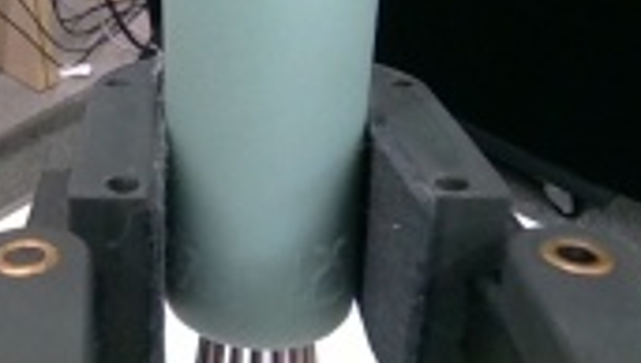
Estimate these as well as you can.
**Question:** Give me the depth of the point at (208, 1). Roughly is fine. Reply in plain English.
**Answer:** About 3 inches.

**Question:** How far into the scene is the point at (511, 338), counting from the camera? Roughly is fine. Reply in plain English.
**Answer:** Its depth is about 3 inches.

**Question:** So how far away from us is the point at (106, 114) in this picture? Roughly is fine. Reply in plain English.
**Answer:** Estimated at 3 inches.

**Question:** Where along the depth axis is the point at (627, 319), counting from the camera? Roughly is fine. Reply in plain English.
**Answer:** Its depth is about 3 inches.

